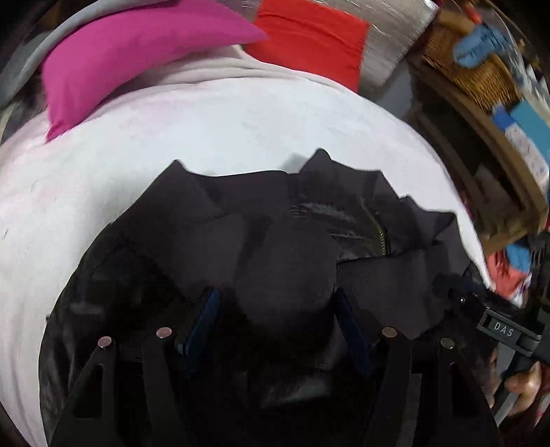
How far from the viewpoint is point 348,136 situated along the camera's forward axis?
1.030 ft

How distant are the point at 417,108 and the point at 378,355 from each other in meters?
1.165

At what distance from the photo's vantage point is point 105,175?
0.149 meters

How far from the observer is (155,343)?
0.195 ft

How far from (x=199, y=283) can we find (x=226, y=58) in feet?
1.323

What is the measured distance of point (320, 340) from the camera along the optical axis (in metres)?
0.103

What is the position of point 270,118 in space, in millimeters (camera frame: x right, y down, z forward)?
(-5, -147, 272)

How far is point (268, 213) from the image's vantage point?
0.159 m

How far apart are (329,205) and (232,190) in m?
0.083

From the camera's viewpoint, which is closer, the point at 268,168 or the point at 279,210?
the point at 279,210

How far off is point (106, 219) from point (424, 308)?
0.286 meters

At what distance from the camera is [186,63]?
0.271 m

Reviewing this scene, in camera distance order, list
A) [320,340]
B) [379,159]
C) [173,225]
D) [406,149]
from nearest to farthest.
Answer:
[320,340]
[173,225]
[379,159]
[406,149]

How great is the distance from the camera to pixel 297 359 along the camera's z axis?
97mm

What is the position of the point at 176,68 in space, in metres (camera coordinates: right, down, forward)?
(-0.168, -0.271, 0.267)

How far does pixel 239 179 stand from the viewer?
180 millimetres

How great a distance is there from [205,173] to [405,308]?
220 millimetres

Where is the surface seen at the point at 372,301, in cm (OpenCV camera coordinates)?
(7.6, 5.9, 14.4)

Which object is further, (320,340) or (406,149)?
(406,149)

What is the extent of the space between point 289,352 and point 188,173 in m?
0.149

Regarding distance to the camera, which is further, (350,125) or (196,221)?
(350,125)

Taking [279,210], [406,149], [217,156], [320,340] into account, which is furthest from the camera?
[406,149]

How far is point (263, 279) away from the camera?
0.121 metres
